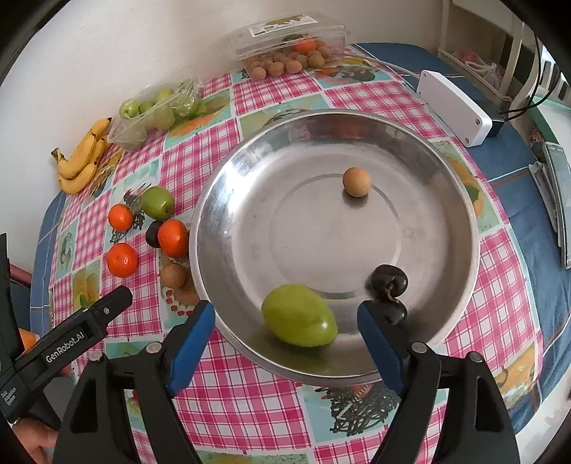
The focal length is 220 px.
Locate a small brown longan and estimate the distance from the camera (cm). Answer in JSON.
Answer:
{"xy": [356, 181], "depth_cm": 17.0}

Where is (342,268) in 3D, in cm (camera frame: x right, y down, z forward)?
(4.7, 1.9, 17.1)

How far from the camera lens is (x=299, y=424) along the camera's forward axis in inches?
5.25

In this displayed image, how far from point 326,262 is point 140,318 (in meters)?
0.208

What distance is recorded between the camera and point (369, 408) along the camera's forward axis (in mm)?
127

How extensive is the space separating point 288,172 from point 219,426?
0.256m

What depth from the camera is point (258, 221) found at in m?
0.200

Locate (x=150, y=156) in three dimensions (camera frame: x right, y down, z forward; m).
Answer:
(-0.212, -0.141, 0.280)

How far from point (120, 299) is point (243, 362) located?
0.116m

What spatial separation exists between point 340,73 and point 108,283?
45.8 centimetres

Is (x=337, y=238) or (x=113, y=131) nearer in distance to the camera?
(x=337, y=238)

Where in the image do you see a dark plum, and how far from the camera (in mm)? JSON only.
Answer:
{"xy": [389, 280], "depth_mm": 139}

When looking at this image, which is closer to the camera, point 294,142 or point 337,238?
point 337,238

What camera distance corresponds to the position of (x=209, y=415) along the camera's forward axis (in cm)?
14.7

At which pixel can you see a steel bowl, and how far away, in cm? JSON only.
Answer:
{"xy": [446, 186], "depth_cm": 14.6}

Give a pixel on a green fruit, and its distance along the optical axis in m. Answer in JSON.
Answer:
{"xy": [299, 316], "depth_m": 0.135}

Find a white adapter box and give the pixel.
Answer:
(455,107)

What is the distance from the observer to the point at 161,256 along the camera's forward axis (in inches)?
8.48

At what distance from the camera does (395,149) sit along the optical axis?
0.584 ft

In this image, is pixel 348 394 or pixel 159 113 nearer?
pixel 348 394

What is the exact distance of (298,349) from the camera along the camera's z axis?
145 millimetres

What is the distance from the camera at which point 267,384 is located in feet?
0.496
